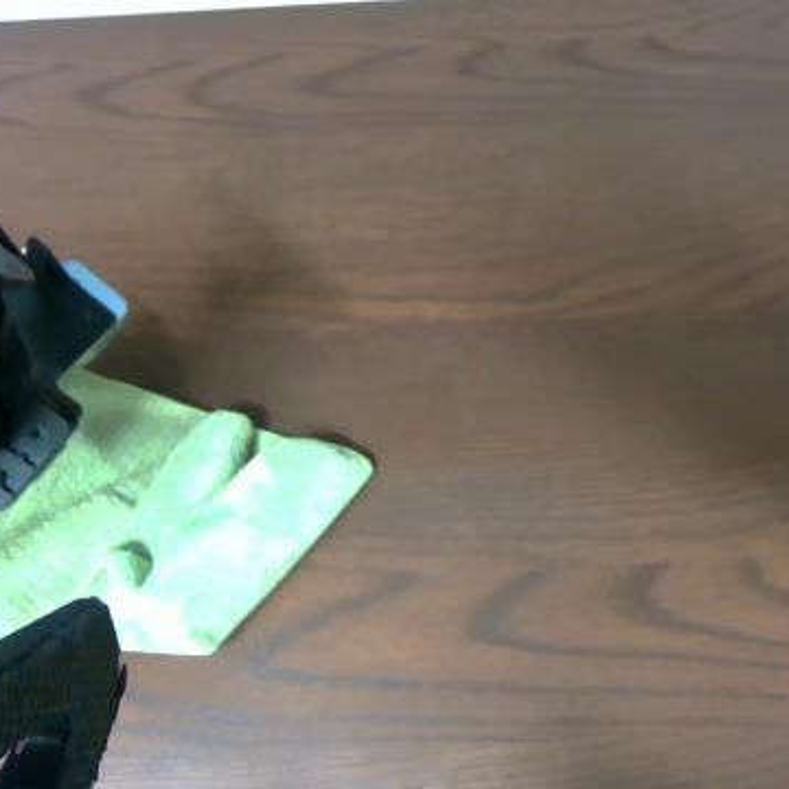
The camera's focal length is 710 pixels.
How far should I advance the hand so its fingertips are level with the cloth at (183, 502) in m? Return JSON.
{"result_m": 0.293}
How far must the arm move sideways so the gripper is aligned with the cloth at (183, 502) in m? Return JSON. Count right as positive.
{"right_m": -0.166}
